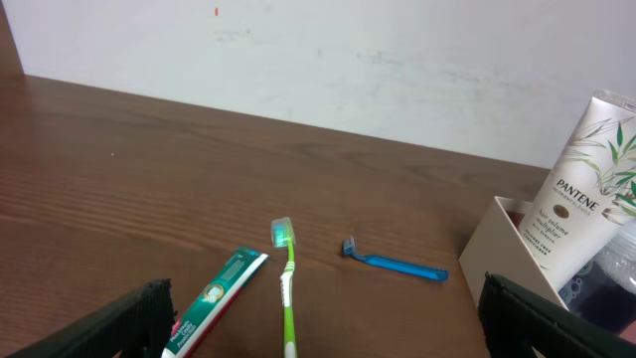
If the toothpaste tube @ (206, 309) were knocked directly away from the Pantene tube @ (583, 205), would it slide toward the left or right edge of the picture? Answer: Left
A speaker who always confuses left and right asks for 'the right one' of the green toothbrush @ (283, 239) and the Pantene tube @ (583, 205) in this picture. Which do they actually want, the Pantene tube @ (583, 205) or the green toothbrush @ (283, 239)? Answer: The green toothbrush
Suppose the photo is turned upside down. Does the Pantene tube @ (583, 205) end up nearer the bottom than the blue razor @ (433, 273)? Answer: Yes
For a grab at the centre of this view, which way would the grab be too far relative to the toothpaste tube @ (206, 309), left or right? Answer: Right
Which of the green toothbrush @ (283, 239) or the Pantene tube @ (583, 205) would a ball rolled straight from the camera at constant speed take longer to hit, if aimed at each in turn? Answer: The green toothbrush
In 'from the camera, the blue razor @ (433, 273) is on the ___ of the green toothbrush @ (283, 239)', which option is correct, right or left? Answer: Right
